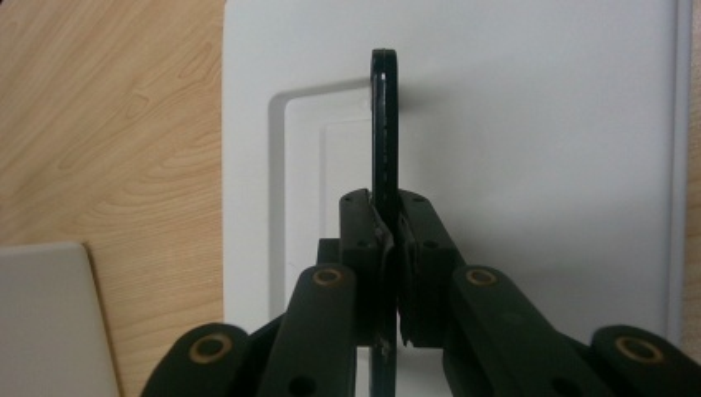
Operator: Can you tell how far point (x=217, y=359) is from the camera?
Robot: 0.053 m
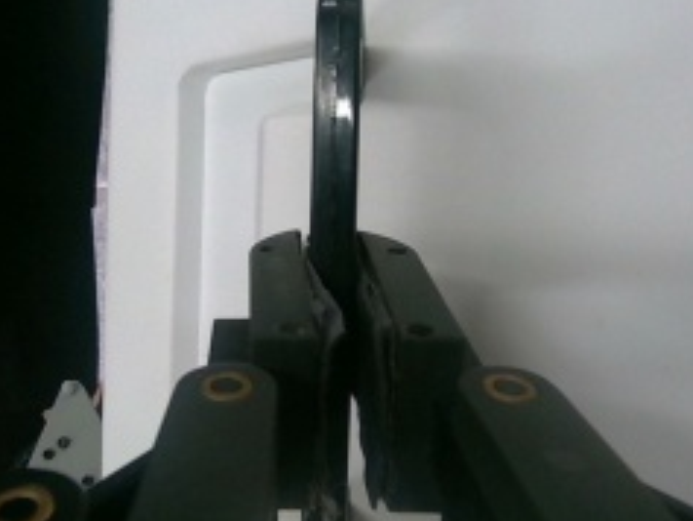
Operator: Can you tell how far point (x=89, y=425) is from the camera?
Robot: 0.242 m
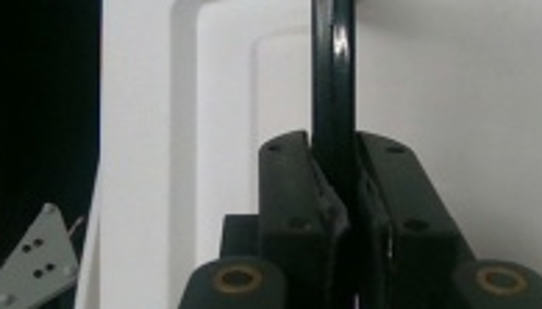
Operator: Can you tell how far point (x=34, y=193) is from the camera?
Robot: 1.161 m
